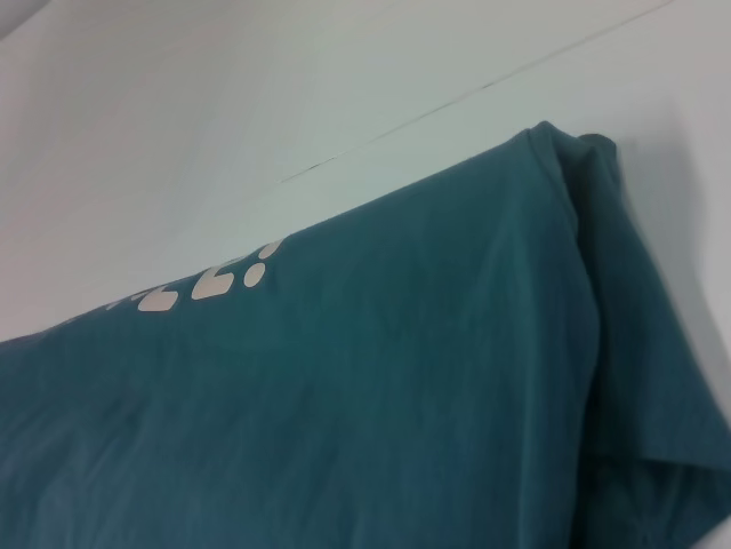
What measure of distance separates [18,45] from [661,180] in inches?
39.78

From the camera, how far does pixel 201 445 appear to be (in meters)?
0.30

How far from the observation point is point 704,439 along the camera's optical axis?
20.6 cm

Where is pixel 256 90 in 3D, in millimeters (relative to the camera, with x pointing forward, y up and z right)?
(496, 134, -83)

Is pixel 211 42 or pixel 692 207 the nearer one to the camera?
pixel 692 207

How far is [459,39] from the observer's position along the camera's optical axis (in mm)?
384

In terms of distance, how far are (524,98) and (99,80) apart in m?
0.53

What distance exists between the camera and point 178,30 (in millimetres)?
653

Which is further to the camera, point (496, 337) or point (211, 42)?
point (211, 42)

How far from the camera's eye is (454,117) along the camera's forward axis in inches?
13.86

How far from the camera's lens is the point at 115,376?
361 mm

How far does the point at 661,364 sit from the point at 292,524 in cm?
13.7

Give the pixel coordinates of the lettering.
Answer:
(205, 281)

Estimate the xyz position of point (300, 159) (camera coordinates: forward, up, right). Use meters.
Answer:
(0.415, 0.071, -0.043)

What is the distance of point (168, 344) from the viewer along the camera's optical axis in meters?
0.34

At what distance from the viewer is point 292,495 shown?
0.26 meters

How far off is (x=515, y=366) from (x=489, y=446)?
2.7 cm

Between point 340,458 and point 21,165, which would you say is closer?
point 340,458
